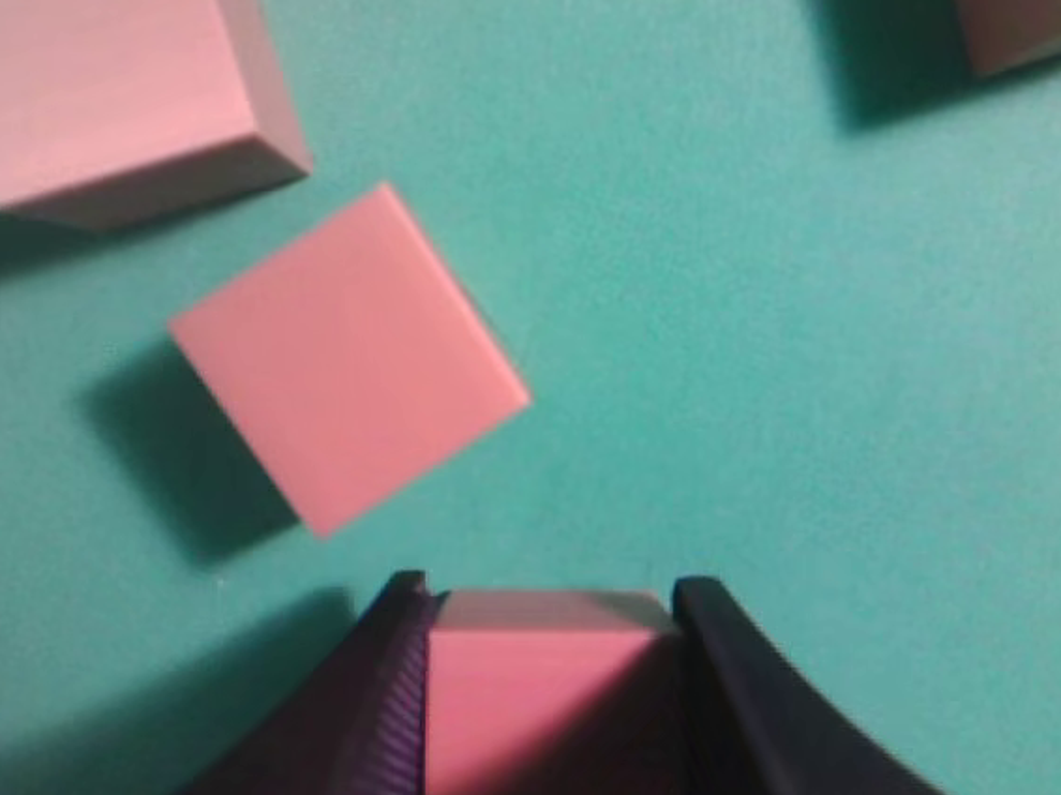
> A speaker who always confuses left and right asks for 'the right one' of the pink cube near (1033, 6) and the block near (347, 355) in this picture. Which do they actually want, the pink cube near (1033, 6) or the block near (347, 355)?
the block
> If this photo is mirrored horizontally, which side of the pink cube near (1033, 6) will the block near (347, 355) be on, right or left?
right
